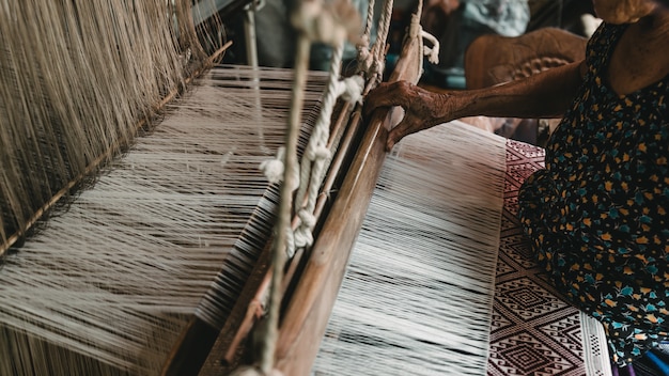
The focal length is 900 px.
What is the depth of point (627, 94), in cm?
151.8
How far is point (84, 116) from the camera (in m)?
1.58
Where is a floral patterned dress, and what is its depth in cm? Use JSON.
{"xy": [608, 206], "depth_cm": 153.4}
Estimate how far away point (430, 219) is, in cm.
169.1
